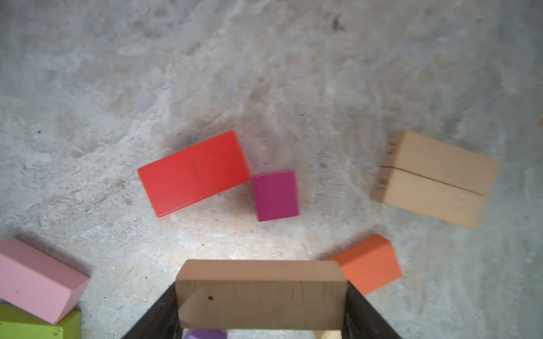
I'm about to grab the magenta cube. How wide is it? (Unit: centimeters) 3.0 centimeters
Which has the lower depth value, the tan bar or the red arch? The tan bar
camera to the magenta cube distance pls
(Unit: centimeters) 12.9 centimeters
